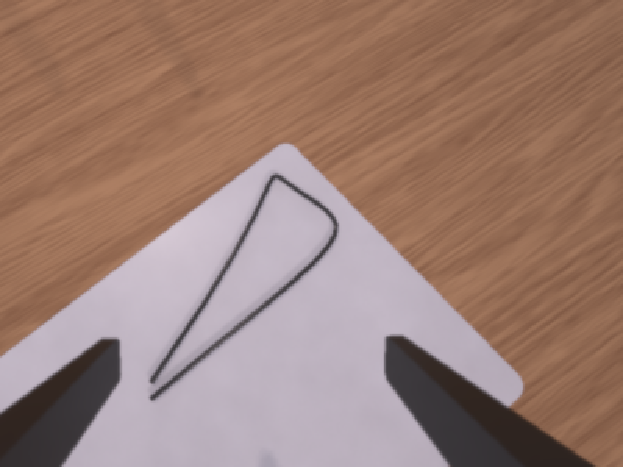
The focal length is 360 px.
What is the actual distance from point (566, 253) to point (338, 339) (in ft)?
0.51

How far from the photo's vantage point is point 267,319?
0.23 m

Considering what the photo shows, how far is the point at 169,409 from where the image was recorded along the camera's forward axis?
20.4 cm

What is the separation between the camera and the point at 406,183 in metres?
0.27

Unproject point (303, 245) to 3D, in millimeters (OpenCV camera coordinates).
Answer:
(-9, 8, 243)

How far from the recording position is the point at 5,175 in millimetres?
228

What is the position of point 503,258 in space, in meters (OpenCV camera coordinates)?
(0.116, 0.015, 0.260)

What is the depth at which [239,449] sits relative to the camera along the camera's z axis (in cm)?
20.5

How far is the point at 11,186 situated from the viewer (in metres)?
0.23

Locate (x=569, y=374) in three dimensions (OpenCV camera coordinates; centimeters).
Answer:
(14.2, 8.1, 24.5)

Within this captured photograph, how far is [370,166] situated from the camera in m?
0.27

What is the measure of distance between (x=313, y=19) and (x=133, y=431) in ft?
1.09

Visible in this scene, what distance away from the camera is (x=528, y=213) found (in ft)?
0.89

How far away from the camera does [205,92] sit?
0.27 meters
